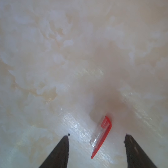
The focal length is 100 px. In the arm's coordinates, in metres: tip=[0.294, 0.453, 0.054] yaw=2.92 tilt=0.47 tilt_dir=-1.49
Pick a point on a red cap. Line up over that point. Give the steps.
Red cap: at (103, 129)
Spot straight below the gripper: (99, 124)
Gap right in the picture ≈ 0.005 m
Gap up in the picture ≈ -0.006 m
Picture right, in the arm's axes = (cos(yaw), sin(yaw)) = (cos(2.92), sin(2.92)) = (-0.976, 0.220)
Picture up, in the arm's axes = (-sin(yaw), cos(yaw)) = (-0.220, -0.976)
Move = gap right · picture right + gap up · picture up = 0.005 · (-0.976, 0.220) + (-0.006) · (-0.220, -0.976) = (-0.004, 0.007) m
New position = tip + move = (0.294, 0.453) + (-0.004, 0.007) = (0.290, 0.460) m
Length of the move = √((-0.004)² + 0.007²) = 0.008 m
Already lined up (within 0.02 m)? 0.008 < 0.02, so yes
